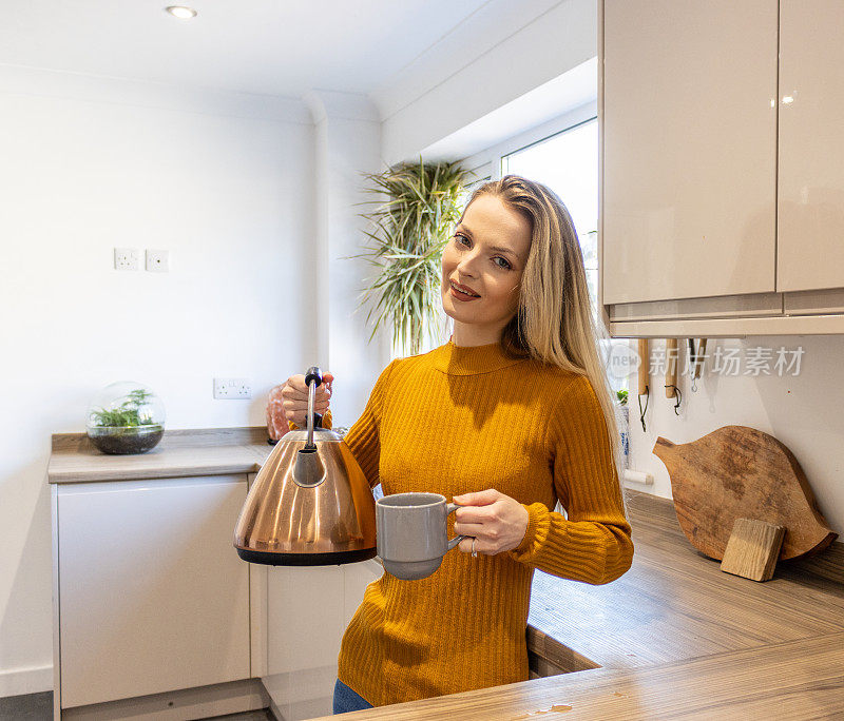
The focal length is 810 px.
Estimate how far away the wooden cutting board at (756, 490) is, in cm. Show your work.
Endpoints: (656, 440), (835, 539)
True size ≈ 41.0 cm
Size in pixels = sqrt((835 - 656)^2 + (539 - 440)^2) = 205 px
Distance from the camera = focal length * true size / size in pixels = 810 * 41.0 / 205 = 162.0 cm
